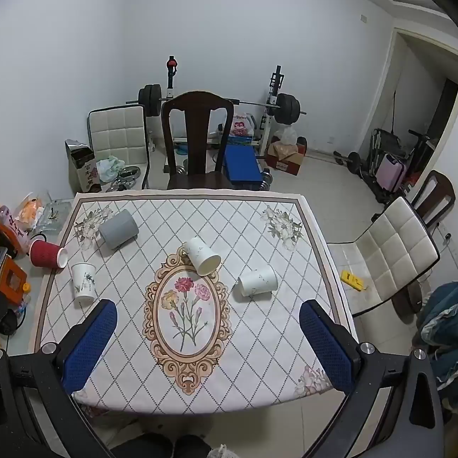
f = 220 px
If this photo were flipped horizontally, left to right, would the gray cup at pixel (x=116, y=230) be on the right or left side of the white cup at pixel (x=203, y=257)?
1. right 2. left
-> 1
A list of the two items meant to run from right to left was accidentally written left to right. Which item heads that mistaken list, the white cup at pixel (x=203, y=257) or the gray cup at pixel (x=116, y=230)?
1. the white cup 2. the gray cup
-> 2
